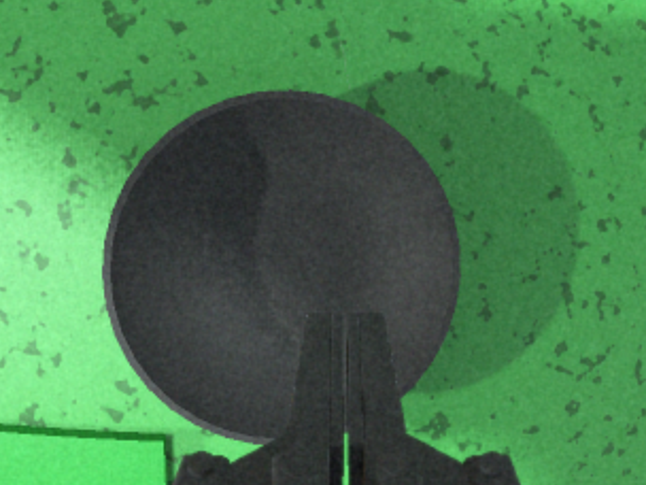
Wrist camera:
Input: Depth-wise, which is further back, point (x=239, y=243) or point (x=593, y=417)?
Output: Point (x=593, y=417).
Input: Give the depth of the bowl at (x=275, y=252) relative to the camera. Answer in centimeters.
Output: 25.3 cm.
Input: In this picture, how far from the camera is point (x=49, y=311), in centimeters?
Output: 24.6 cm.
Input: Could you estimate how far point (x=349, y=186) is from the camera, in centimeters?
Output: 25.1 cm.
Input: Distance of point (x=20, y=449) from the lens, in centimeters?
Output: 24.2 cm.
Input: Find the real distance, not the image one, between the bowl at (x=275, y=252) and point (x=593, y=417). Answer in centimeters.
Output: 17.5 cm.
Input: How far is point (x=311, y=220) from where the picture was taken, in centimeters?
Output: 25.3 cm.
